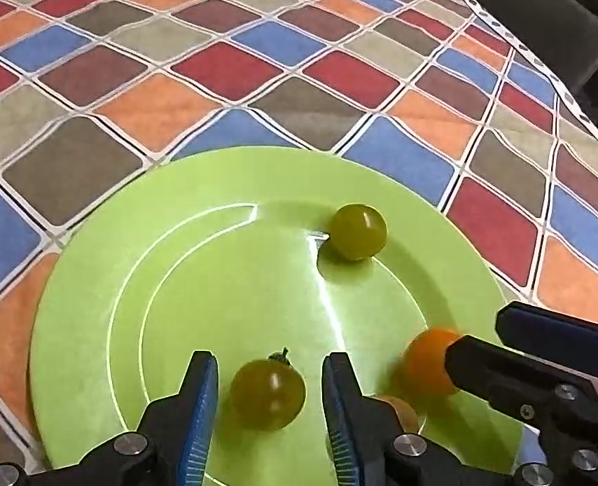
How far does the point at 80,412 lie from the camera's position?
0.447ft

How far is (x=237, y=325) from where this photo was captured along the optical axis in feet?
0.61

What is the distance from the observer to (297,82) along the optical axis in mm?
320

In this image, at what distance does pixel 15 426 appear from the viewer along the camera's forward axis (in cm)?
13.8

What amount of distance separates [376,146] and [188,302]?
174 mm

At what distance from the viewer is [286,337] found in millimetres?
188

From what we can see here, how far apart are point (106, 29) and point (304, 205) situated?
0.27 metres

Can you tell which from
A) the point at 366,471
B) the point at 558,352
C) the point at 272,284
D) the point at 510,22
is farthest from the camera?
the point at 510,22

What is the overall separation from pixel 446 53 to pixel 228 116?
0.29 meters

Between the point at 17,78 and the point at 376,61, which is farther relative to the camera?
the point at 376,61

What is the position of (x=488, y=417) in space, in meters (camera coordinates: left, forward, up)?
(-0.087, 0.170, -0.078)

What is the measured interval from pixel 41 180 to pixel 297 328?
16.7 centimetres

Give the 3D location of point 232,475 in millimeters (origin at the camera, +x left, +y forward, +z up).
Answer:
(24, 146, -89)

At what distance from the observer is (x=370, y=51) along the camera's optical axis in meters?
0.39

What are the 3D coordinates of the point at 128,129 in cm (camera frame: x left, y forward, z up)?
(10.7, 25.3, 7.3)

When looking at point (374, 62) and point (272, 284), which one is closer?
point (272, 284)

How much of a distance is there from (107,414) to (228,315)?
0.227 ft

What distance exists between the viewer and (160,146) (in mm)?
248

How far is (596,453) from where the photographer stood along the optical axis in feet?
0.24

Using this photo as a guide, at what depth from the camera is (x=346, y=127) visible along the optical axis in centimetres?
29.7

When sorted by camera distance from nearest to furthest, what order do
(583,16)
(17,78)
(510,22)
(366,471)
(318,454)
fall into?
(366,471), (318,454), (17,78), (583,16), (510,22)

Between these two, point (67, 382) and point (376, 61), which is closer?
point (67, 382)

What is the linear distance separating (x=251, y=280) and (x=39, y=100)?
0.21 meters
